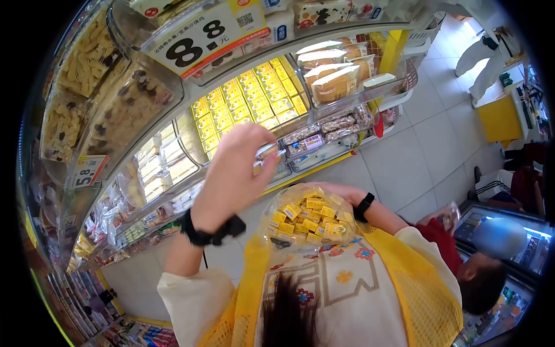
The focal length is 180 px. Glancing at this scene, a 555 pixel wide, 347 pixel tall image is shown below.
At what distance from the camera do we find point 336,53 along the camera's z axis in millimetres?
247

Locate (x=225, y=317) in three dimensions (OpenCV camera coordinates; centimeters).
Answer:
(-8.6, 18.9, 18.3)

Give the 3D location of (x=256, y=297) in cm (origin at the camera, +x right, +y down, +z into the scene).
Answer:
(-4.4, 16.3, 20.9)

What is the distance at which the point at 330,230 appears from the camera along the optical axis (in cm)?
28.3

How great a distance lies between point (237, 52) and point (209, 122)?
0.240m

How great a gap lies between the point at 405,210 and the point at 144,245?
84.76 inches

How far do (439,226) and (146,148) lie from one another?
3.521ft

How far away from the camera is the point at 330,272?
0.222 m

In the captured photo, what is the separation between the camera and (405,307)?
141 millimetres

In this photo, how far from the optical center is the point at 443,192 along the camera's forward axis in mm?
1267

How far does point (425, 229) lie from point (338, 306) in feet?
1.918

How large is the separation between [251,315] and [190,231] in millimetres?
144

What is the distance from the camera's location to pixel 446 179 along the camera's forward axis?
4.117ft

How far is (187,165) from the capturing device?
350 mm

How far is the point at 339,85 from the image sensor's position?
257mm

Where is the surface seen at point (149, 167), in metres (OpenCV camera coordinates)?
(-0.359, -0.038, 0.360)

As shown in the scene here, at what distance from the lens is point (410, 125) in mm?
1224
